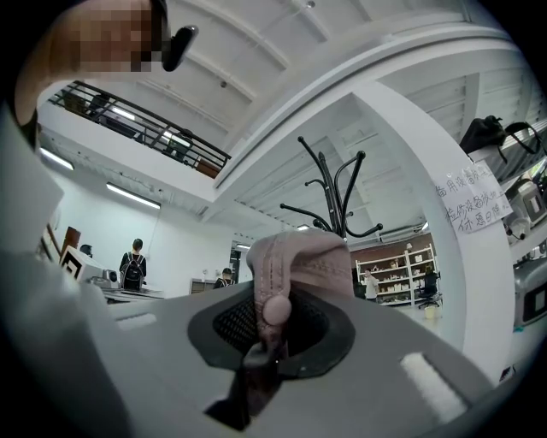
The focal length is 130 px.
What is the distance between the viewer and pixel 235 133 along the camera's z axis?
3.36 metres

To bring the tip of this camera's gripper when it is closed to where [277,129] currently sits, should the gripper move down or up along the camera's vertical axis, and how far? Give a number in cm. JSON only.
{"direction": "up", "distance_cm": 96.2}

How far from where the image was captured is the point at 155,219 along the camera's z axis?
2.23m

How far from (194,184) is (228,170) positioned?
0.71 metres

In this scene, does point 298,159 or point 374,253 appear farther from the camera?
point 374,253

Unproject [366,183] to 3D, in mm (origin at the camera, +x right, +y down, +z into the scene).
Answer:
(1443, -545, 1771)

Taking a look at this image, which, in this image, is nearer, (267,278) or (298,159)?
(267,278)

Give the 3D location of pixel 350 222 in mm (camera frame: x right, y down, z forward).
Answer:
(1856, 124, 2913)

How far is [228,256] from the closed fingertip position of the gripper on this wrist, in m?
3.47

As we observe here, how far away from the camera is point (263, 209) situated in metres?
2.73

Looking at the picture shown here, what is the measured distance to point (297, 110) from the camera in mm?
1026

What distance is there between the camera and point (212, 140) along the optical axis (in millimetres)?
3727

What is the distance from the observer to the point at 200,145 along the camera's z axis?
2.38 metres

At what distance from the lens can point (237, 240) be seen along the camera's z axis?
398.6 centimetres

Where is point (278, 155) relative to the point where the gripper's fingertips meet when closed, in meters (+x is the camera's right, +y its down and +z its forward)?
(0.035, -0.675, 1.102)

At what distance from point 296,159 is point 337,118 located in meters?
0.76

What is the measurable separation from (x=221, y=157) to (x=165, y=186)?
55.06 inches

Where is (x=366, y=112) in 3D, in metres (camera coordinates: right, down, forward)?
(0.610, -0.708, 0.614)

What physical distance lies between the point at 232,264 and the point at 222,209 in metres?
2.40

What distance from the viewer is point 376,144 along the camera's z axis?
3.821 ft

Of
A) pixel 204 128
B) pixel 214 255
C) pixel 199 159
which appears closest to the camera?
pixel 199 159

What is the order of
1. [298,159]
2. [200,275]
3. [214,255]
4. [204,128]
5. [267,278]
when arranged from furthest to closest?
1. [204,128]
2. [214,255]
3. [200,275]
4. [298,159]
5. [267,278]

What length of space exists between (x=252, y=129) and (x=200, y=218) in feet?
9.05

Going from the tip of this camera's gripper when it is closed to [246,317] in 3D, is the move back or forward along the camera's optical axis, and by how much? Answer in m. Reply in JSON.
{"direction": "back", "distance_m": 0.031}

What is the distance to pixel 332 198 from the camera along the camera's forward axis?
0.43m

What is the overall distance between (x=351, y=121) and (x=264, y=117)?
2.79 meters

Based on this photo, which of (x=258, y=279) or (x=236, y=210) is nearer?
(x=258, y=279)
